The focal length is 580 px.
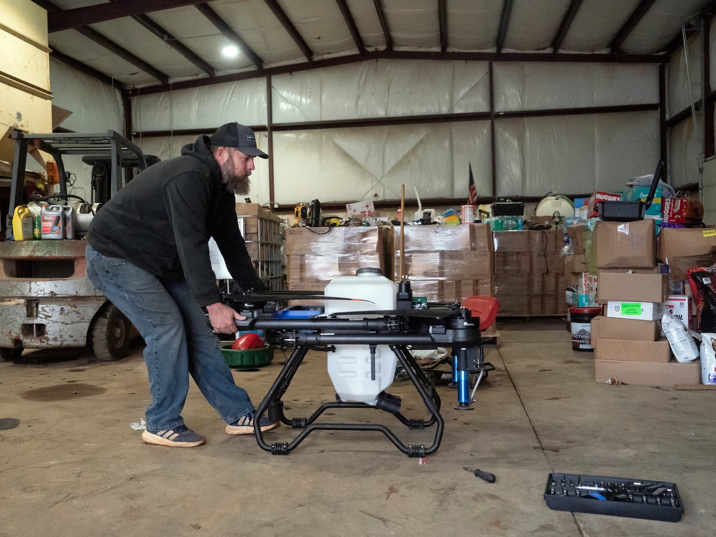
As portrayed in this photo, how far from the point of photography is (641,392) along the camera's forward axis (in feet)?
12.0

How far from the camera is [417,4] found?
949 cm

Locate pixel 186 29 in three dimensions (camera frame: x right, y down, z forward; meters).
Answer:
(-2.93, -4.07, 9.84)

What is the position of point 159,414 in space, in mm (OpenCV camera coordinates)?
(-926, 680, 2684)

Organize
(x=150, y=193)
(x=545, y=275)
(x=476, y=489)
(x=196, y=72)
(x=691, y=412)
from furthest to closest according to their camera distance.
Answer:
(x=196, y=72) → (x=545, y=275) → (x=691, y=412) → (x=150, y=193) → (x=476, y=489)

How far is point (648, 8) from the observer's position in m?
9.01

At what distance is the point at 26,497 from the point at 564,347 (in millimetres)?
4730

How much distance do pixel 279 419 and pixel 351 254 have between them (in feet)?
10.4

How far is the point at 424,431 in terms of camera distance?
2885 millimetres

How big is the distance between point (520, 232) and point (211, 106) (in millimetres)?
7278

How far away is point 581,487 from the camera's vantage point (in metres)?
2.03

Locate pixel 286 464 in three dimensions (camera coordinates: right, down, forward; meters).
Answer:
(-0.30, 0.82, 2.42)

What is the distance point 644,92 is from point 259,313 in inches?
426

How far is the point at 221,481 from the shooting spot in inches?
88.8

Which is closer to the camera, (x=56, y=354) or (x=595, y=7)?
(x=56, y=354)

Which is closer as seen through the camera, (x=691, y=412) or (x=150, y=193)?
(x=150, y=193)

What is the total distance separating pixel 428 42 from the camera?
1119 cm

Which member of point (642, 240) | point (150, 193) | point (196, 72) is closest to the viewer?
point (150, 193)

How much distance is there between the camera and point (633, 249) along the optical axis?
387 cm

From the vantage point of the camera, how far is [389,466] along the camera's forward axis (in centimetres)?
239

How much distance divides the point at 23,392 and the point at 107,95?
924 cm

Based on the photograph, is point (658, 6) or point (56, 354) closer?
point (56, 354)

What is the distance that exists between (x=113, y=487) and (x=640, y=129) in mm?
11241
